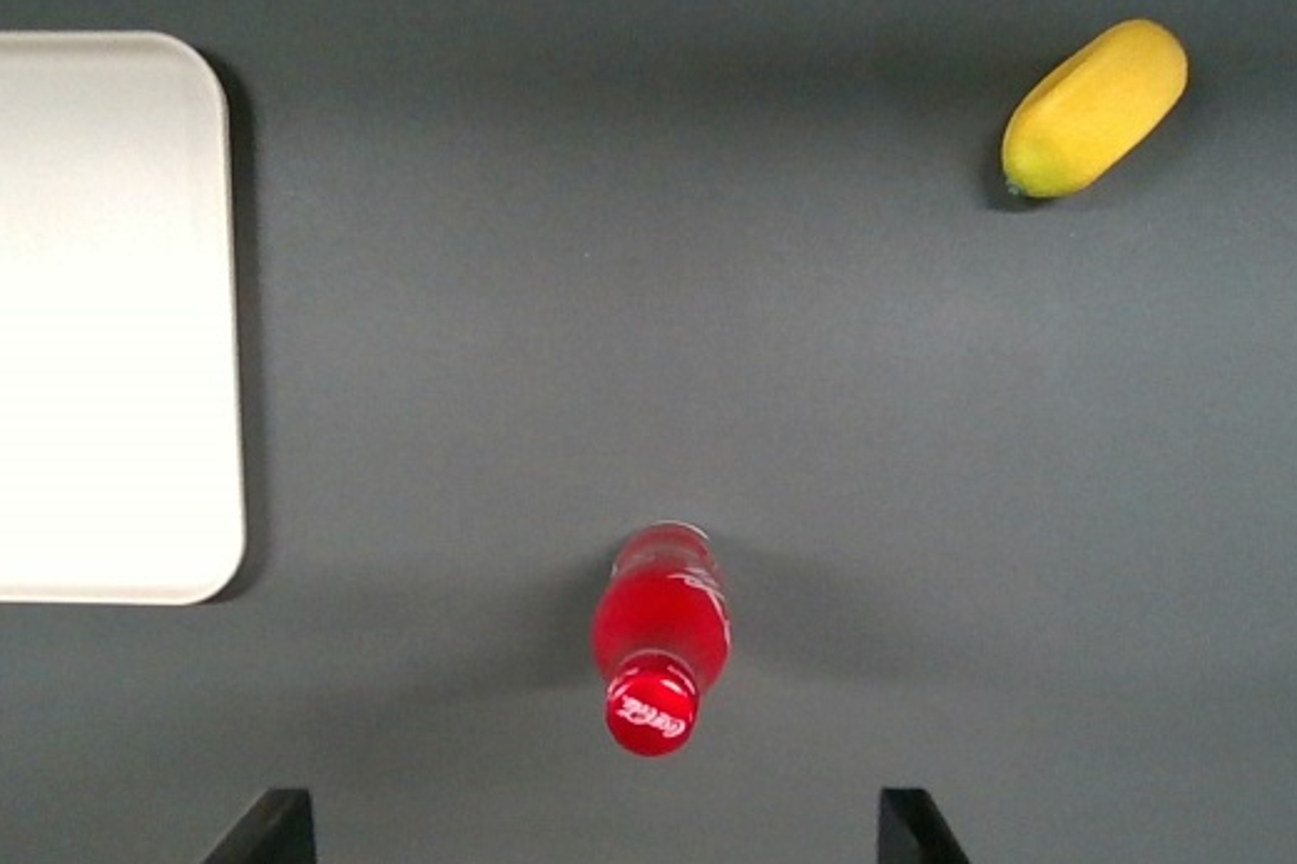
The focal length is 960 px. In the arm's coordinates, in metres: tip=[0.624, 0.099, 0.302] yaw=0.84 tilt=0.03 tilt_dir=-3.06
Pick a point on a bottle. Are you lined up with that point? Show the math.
Bottle: pixel (660, 631)
Going straight down, the gripper lands at: (645, 517)
Offset right in the picture ≈ 0.010 m
Offset up in the picture ≈ -0.015 m
Picture right, in the arm's axes = (cos(yaw), sin(yaw)) = (cos(0.84), sin(0.84)) = (0.667, 0.745)
Picture up, in the arm's axes = (-sin(yaw), cos(yaw)) = (-0.745, 0.667)
Move = offset right × picture right + offset up × picture up = 0.010 × (0.667, 0.745) + (-0.015) × (-0.745, 0.667) = (0.018, -0.003) m
New position = tip + move = (0.624, 0.099) + (0.018, -0.003) = (0.642, 0.096) m
Length of the move = √(0.018² + (-0.003)²) = 0.018 m
Lined up (within 0.02 m)? 0.018 < 0.02, so yes
